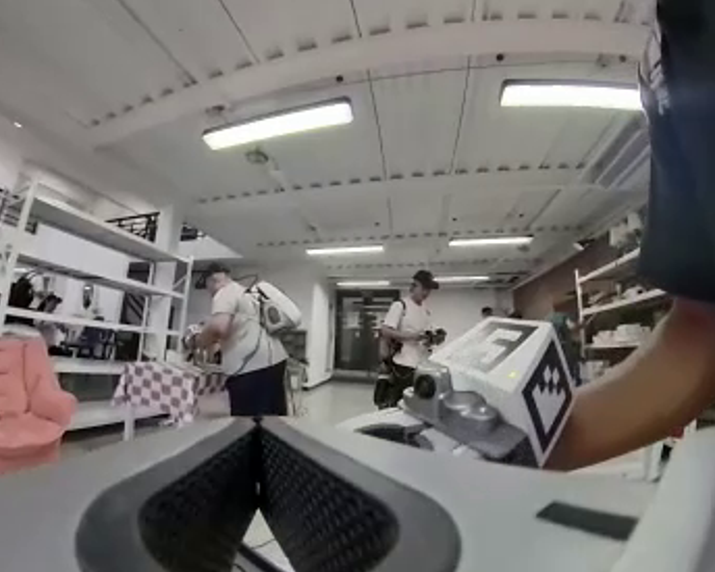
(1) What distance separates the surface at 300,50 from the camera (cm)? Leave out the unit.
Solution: 181.6
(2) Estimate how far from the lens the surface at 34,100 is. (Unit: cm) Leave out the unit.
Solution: 147.4
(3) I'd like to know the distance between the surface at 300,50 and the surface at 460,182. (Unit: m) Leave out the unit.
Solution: 2.516
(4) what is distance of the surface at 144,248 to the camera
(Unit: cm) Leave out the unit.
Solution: 275.3
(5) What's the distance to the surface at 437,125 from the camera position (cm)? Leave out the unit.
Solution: 279.1
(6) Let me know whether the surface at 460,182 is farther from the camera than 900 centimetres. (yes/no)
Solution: No
